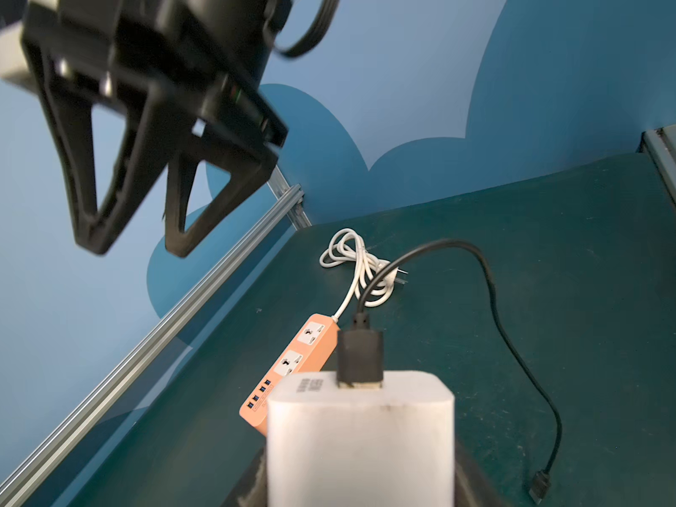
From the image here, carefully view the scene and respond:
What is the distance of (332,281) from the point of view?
19.52 inches

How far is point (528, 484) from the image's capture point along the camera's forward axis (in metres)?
0.186

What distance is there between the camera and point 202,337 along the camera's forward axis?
0.585 m

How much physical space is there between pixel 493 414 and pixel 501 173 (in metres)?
0.405

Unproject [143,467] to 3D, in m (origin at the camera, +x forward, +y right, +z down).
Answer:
(0.380, -0.258, 0.267)

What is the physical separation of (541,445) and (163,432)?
0.475 m

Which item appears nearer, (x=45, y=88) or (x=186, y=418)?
(x=45, y=88)

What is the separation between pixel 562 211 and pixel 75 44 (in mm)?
467

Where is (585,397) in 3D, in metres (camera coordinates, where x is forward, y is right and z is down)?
(0.207, 0.200, 0.108)

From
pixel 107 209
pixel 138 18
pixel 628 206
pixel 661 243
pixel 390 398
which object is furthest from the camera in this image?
pixel 628 206

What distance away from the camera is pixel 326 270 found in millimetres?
535

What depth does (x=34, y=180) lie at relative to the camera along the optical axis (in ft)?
1.484

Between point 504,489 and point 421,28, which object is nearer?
point 504,489

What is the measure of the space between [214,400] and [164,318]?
0.657ft

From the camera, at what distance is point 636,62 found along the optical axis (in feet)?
1.169

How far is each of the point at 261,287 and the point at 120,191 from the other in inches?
19.74

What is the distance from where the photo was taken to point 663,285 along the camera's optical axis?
0.784ft

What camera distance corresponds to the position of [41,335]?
442mm

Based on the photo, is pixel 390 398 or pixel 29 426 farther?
pixel 29 426

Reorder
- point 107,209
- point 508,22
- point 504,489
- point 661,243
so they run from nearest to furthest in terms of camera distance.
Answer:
1. point 107,209
2. point 504,489
3. point 661,243
4. point 508,22

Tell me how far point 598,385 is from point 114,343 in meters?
0.655

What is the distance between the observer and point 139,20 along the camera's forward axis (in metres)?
0.093

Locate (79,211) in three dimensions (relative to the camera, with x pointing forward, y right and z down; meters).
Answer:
(0.119, -0.099, -0.015)
